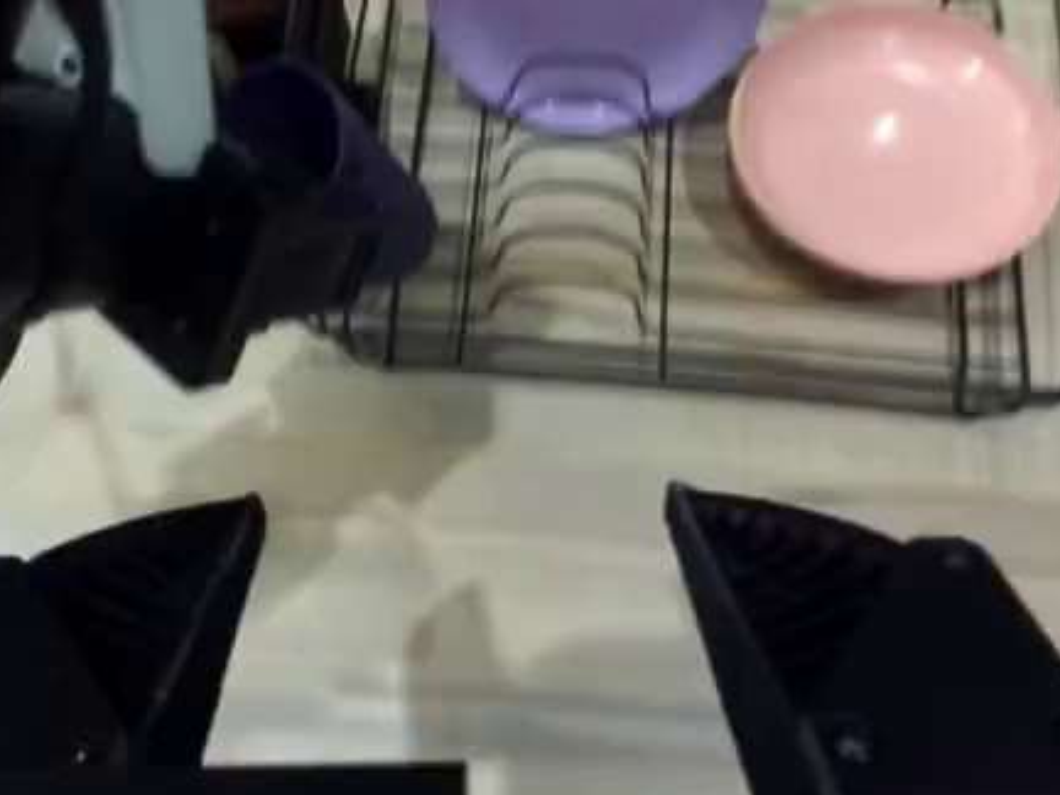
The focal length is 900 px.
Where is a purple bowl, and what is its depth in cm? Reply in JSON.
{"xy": [585, 65], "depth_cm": 50.6}
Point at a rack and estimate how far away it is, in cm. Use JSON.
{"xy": [607, 273], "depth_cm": 51.0}
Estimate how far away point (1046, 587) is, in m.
0.458
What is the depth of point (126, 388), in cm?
50.2
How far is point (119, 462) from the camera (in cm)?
49.1
